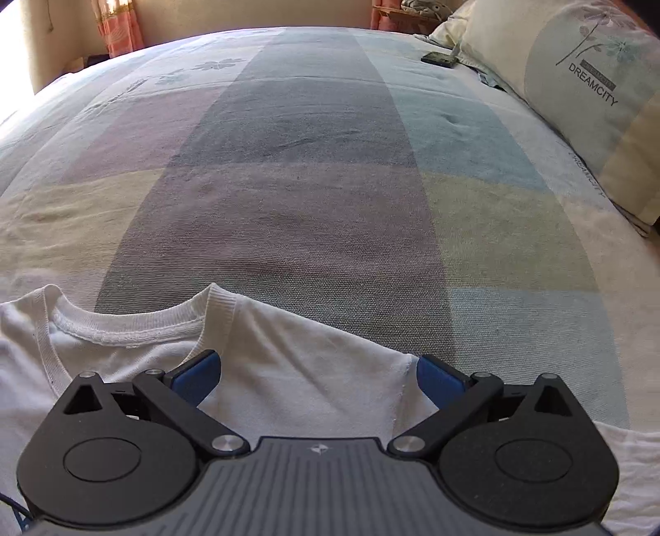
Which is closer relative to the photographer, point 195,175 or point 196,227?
point 196,227

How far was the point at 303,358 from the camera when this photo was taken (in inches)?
6.19

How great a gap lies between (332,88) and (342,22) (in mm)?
1737

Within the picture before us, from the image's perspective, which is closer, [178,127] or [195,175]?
[195,175]

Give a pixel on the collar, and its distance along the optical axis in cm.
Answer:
(136,325), 16.5 cm

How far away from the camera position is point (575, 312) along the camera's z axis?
0.594 ft

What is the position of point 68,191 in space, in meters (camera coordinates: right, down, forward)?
(-0.285, -0.104, 0.249)

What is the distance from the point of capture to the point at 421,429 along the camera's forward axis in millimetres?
61

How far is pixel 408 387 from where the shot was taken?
0.477 feet

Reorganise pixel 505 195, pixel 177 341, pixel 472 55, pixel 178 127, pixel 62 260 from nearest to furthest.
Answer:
pixel 177 341
pixel 62 260
pixel 505 195
pixel 178 127
pixel 472 55

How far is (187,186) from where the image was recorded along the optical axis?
241mm

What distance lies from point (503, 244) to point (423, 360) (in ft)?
0.502

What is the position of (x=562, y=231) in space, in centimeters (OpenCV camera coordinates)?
(23.9, -5.2, 23.0)

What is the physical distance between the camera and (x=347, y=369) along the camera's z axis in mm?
154

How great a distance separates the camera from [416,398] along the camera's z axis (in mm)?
144

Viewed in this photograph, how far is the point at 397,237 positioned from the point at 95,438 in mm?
206

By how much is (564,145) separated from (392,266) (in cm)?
44.0

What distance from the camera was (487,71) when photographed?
0.516 meters
